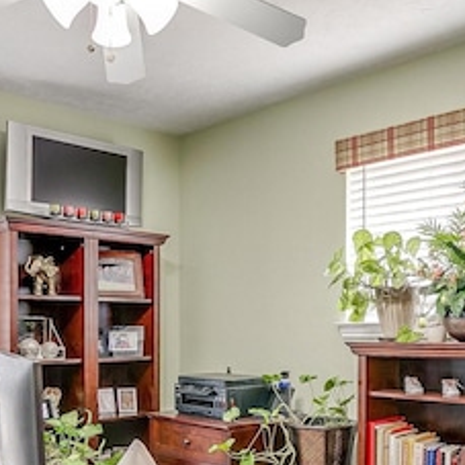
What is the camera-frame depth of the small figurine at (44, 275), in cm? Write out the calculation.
Opposite edges: (39, 254), (39, 295)
Physical size across the view ≈ 23.3 cm
Size in pixels = 295 - 254 = 41 px
Focal length ≈ 660 px
Distance from the camera = focal length * physical size / size in pixels = 660 * 23.3 / 41 = 375.1 cm
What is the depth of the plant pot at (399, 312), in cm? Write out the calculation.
Opposite edges: (396, 287), (396, 339)
Physical size across the view ≈ 23.2 cm
Size in pixels = 339 - 287 = 52 px
Distance from the camera = focal length * physical size / size in pixels = 660 * 23.2 / 52 = 294.5 cm
